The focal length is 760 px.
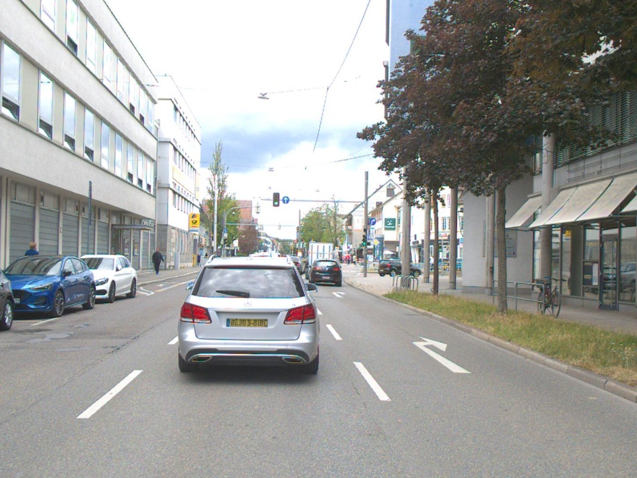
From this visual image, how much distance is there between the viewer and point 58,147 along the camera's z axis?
29.5 m

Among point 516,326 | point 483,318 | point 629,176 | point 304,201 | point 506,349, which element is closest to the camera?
point 506,349

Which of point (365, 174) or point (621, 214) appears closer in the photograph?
point (621, 214)

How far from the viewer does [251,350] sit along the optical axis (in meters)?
8.77

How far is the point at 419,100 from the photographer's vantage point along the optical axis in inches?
813

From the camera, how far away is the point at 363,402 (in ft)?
26.3

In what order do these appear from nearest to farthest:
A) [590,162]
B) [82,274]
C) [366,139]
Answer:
[82,274] < [590,162] < [366,139]

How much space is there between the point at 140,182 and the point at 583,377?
42.7 metres

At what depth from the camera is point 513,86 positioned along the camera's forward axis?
17572 millimetres

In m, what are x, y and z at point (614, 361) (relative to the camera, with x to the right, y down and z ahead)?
(4.27, 1.70, 11.20)

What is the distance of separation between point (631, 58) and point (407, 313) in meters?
10.2

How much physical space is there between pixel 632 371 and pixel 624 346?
2222mm

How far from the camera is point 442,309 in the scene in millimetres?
21651

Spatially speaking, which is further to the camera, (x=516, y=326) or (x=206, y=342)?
(x=516, y=326)

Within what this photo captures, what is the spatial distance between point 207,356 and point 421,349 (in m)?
5.46

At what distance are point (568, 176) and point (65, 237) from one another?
2160 centimetres

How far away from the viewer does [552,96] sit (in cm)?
1706

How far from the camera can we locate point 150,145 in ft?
169

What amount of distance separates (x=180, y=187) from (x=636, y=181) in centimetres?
5070

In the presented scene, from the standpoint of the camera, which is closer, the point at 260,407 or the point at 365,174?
the point at 260,407

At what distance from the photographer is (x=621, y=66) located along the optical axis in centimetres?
1464

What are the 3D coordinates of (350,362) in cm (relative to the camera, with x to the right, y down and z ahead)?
(46, 172, 1112)

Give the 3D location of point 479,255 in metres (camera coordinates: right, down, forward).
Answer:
(8.14, 0.81, 38.84)
